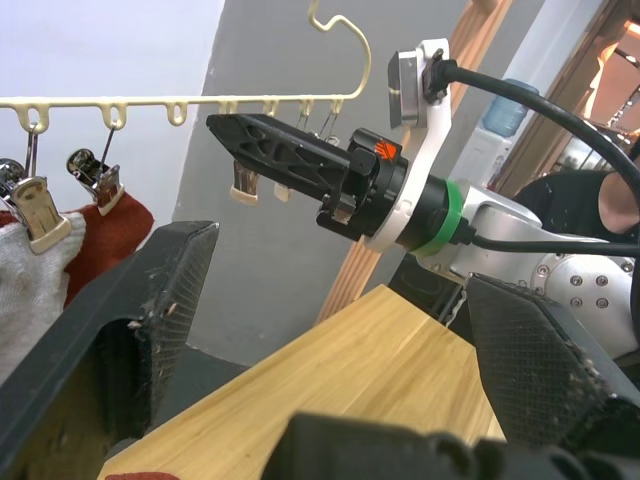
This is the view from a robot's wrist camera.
Depth difference? the point at [324, 166] vs. the point at [566, 325]. Answer in centimeters.
The front-to-back separation from the point at [566, 325] back to the point at [324, 166] is 12 cm.
What's the camera's distance to the point at [353, 162]? Answer in centimeters.
Measured from the camera, the point at [353, 162] is 19 cm away.
Estimate the distance that separates the point at [413, 152] and the point at [293, 346]. Answer in centimeters.
Taking depth into account, the point at [413, 152] and the point at [293, 346] are 37 cm apart.
How big is the depth gap between the point at [293, 346] and the point at [413, 152]? Answer in centimeters.
The depth of the point at [293, 346] exceeds that of the point at [413, 152] by 32 cm.
